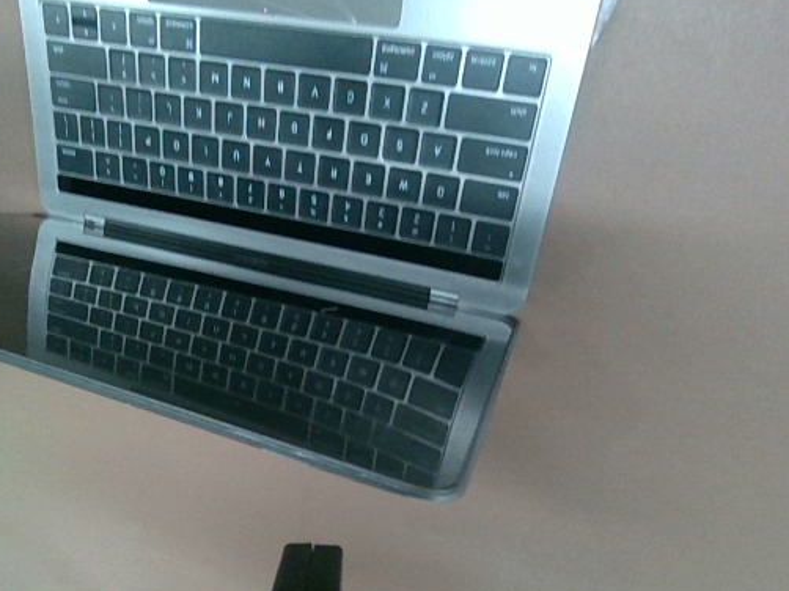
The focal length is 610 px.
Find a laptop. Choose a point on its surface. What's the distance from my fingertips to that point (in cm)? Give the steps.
Where the fingertips would meet: at (316, 583), depth ≈ 16.4 cm
Laptop: at (297, 178), depth ≈ 31.9 cm
Ahead = object depth - fingertip depth = 31.9 - 16.4 = 15.5 cm
Right of the fingertips ≈ -2.0 cm
Down from the fingertips ≈ -15.6 cm
Distance = √(ahead² + right² + down²) = √(15.5² + (-2.0)² + (-15.6)²) = 22.1 cm
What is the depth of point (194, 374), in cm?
22.4
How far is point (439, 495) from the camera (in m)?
0.177
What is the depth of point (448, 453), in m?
0.195
